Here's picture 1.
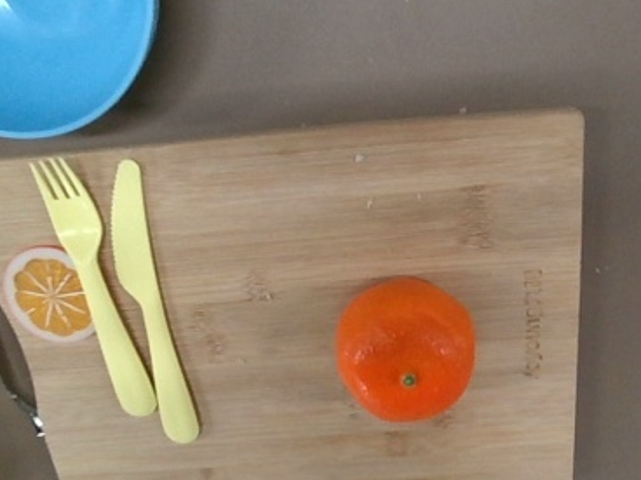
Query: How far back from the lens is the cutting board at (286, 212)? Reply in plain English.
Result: In this image, the depth of the cutting board at (286, 212) is roughly 36.6 centimeters.
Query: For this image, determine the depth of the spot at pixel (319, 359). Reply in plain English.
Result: The spot at pixel (319, 359) lies at roughly 39.3 centimeters from the camera.
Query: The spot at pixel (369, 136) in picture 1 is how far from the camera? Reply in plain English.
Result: The spot at pixel (369, 136) in picture 1 appears at a camera distance of 34.9 centimeters.
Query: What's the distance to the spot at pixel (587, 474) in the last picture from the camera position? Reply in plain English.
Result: The depth of the spot at pixel (587, 474) in the last picture is 41.7 centimeters.
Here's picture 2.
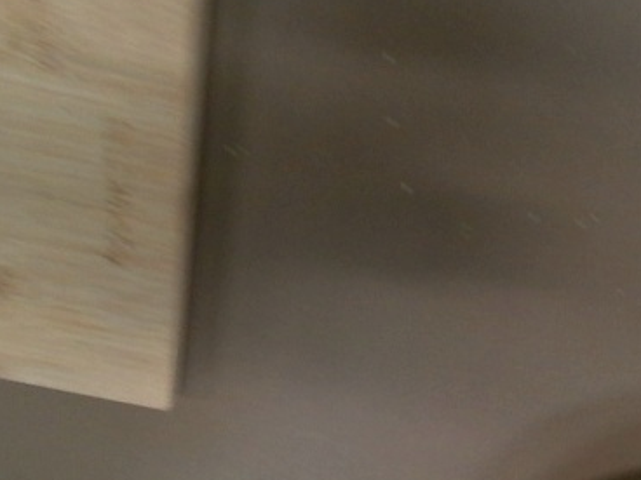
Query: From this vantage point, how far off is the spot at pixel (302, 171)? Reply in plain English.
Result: The distance from the camera to the spot at pixel (302, 171) is 28.5 centimeters.
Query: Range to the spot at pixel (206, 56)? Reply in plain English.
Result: The camera is separated from the spot at pixel (206, 56) by 26.3 centimeters.
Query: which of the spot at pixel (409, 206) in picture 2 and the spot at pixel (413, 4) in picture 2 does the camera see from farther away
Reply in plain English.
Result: Of the spot at pixel (409, 206) in picture 2 and the spot at pixel (413, 4) in picture 2, the camera is farther from the spot at pixel (409, 206) in picture 2.
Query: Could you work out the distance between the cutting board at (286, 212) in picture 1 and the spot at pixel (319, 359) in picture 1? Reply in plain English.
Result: Going straight from the cutting board at (286, 212) in picture 1 to the spot at pixel (319, 359) in picture 1 covers 9.0 centimeters.
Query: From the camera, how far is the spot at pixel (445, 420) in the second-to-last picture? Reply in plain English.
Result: The distance from the camera to the spot at pixel (445, 420) in the second-to-last picture is 39.8 centimeters.
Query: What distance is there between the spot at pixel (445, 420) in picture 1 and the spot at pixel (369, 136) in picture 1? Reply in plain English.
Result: Straight-line distance, the spot at pixel (445, 420) in picture 1 to the spot at pixel (369, 136) in picture 1: 17.6 centimeters.
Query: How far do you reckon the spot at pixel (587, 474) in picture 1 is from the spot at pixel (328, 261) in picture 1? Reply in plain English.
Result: A straight line from the spot at pixel (587, 474) in picture 1 to the spot at pixel (328, 261) in picture 1 would be 22.5 centimeters long.
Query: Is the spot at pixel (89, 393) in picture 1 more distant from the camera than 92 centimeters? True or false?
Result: false
